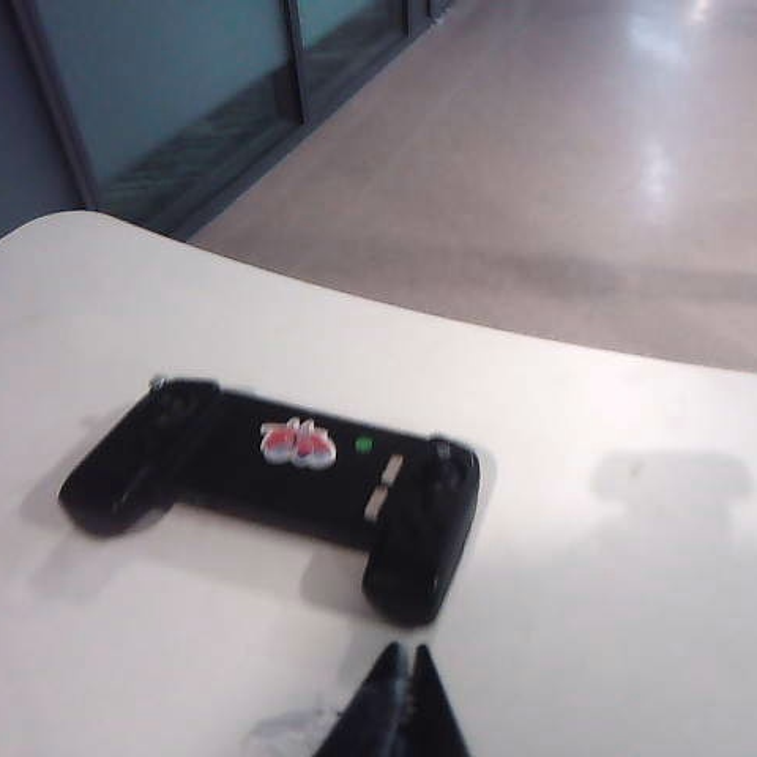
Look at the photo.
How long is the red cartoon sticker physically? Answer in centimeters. 4.3 centimeters
